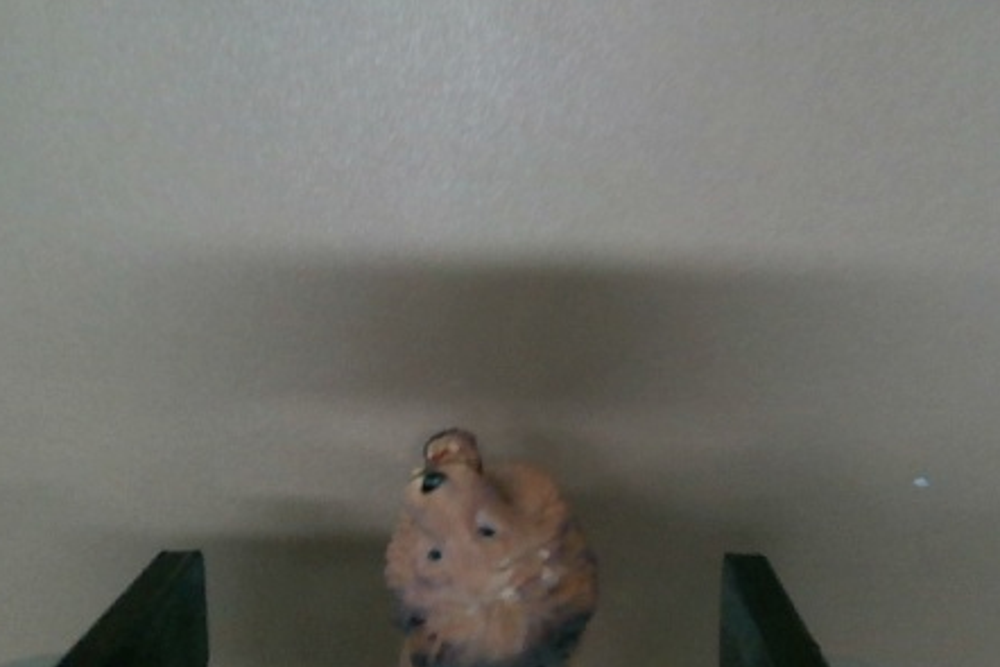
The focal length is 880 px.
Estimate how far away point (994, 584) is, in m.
0.20
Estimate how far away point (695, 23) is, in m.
0.19
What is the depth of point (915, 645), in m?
0.20
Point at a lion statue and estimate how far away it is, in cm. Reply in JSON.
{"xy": [480, 595], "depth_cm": 12.8}
